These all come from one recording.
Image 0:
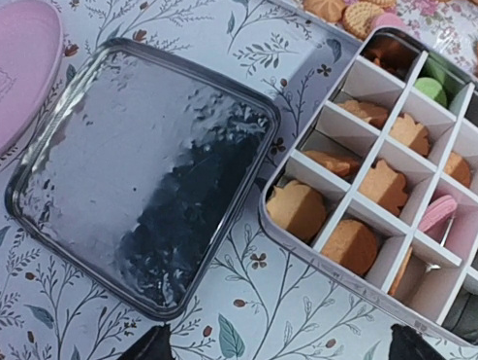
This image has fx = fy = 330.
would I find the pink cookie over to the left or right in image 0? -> Right
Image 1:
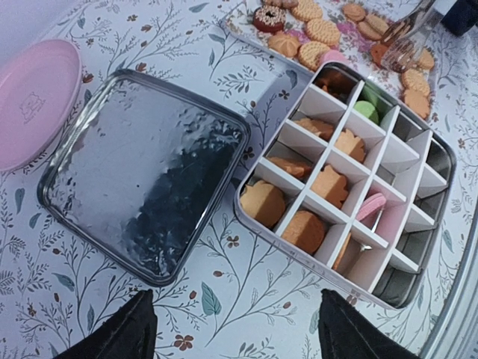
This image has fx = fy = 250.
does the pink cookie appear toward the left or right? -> Right
